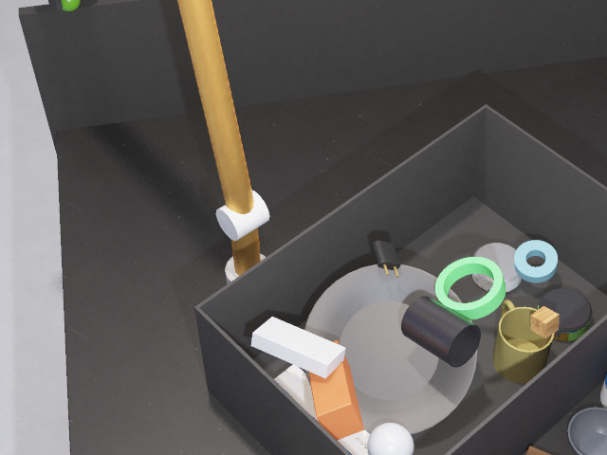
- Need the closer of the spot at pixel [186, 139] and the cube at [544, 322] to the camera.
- The cube at [544, 322]
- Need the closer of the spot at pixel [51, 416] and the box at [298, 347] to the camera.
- The box at [298, 347]
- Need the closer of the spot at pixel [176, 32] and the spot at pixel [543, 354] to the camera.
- The spot at pixel [543, 354]
